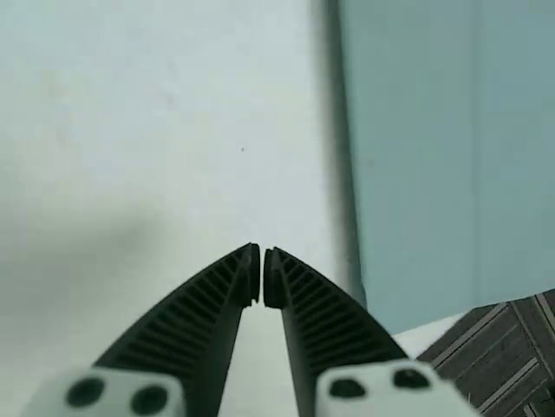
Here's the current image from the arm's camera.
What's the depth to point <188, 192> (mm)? 180 millimetres.
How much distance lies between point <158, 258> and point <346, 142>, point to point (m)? 0.106 metres.
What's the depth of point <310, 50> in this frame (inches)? 7.1 inches.
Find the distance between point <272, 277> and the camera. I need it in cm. 11.8 centimetres.
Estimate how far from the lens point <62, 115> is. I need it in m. 0.161 metres.
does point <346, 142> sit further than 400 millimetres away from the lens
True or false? False.
